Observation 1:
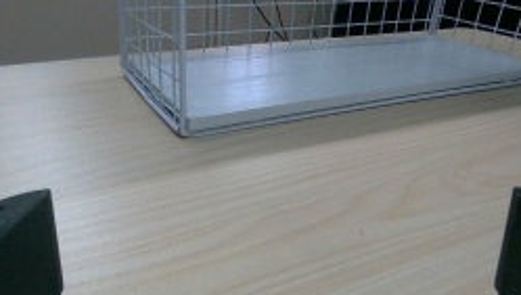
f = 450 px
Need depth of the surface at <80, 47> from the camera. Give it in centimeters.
I'd estimate 153 centimeters.

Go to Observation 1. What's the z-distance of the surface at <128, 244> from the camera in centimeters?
The camera is 20 centimeters from the surface at <128, 244>.

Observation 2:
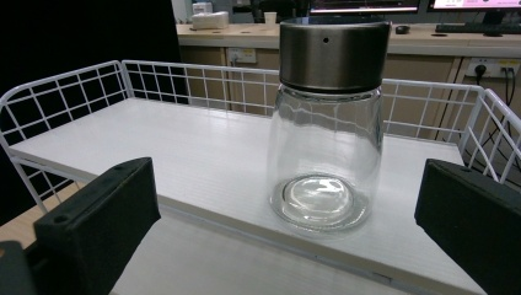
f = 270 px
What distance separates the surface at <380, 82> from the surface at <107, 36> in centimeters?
Approximately 134 centimeters.

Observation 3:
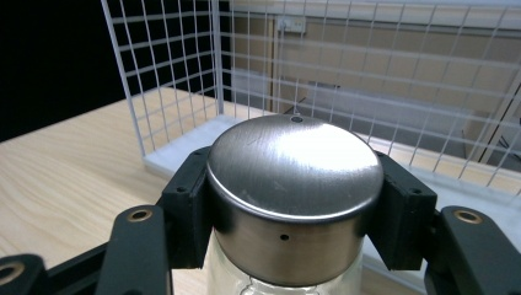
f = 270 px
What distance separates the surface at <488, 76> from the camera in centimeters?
That's 116 centimeters.

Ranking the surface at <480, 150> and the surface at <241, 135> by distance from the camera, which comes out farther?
My answer is the surface at <480, 150>.

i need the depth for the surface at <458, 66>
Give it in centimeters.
About 120 centimeters from the camera.

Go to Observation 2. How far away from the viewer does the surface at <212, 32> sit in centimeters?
The surface at <212, 32> sits about 166 centimeters away.

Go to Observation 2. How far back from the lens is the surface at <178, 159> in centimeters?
It's roughly 22 centimeters from the lens.

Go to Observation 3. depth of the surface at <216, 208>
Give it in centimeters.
It's about 7 centimeters away.

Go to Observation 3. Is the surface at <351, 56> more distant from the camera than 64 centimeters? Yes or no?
yes

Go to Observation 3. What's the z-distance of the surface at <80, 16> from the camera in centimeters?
Somewhere near 105 centimeters.

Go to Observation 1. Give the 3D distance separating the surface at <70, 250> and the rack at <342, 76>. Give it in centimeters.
roughly 33 centimeters

